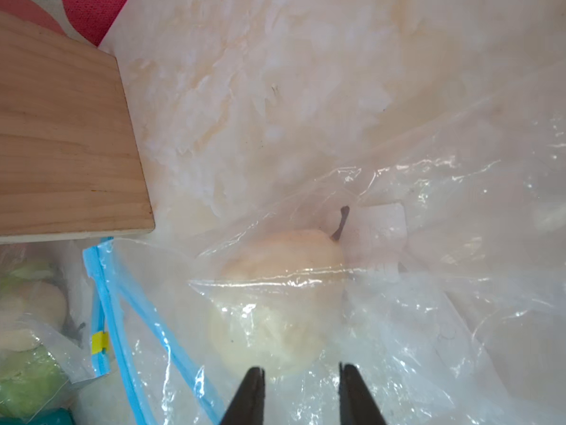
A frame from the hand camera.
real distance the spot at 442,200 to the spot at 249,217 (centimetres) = 14
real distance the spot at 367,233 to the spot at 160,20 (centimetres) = 29
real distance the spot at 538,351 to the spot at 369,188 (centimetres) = 11
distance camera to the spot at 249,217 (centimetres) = 25
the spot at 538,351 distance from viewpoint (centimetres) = 15
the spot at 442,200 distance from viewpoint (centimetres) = 17
